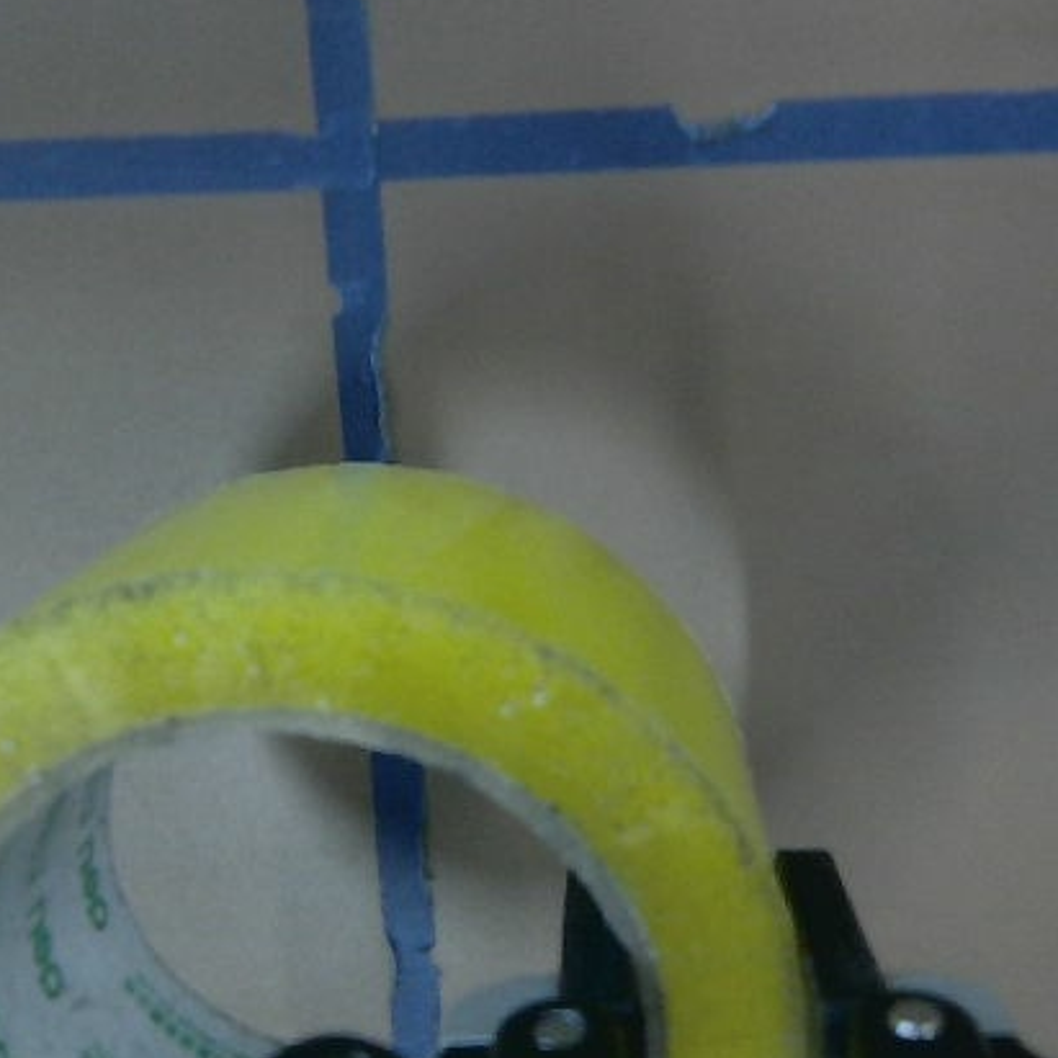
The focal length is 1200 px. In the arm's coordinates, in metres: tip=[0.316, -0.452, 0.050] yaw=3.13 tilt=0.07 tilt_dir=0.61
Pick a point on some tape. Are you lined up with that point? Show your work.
Tape: at (420, 616)
Going straight down, the gripper lands at: (701, 928)
Offset right in the image ≈ -0.027 m
Offset up in the image ≈ 0.053 m
Image right, in the arm's axes = (cos(yaw), sin(yaw)) = (cos(3.13), sin(3.13)) = (-1.000, 0.012)
Image up, in the arm's axes = (-sin(yaw), cos(yaw)) = (-0.012, -1.000)
Move = offset right × image right + offset up × image up = -0.027 × (-1.000, 0.012) + 0.053 × (-0.012, -1.000) = (0.026, -0.053) m
New position = tip + move = (0.316, -0.452) + (0.026, -0.053) = (0.342, -0.505) m
Distance to move = √(0.026² + (-0.053)²) = 0.059 m
Lined up (within 0.02 m)? 0.059 ≥ 0.02, so no
